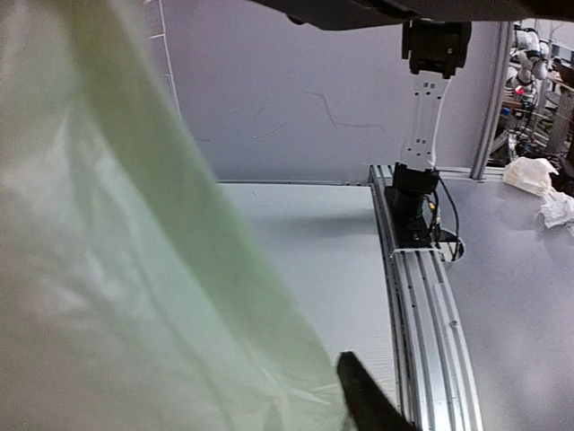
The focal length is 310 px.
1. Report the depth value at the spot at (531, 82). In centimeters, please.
156.9 cm or so.
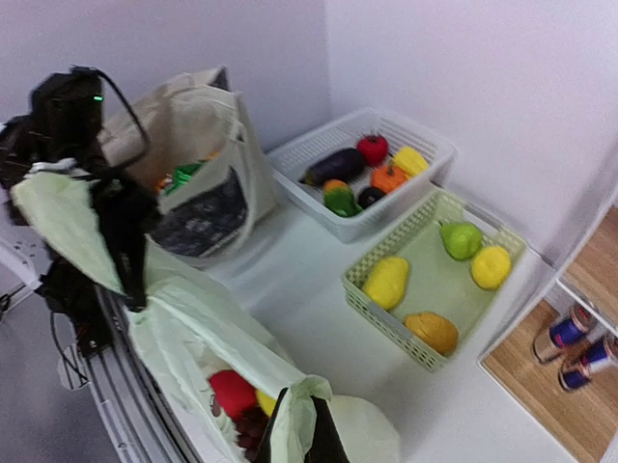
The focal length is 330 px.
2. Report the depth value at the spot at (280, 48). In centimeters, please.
72.2 cm or so.
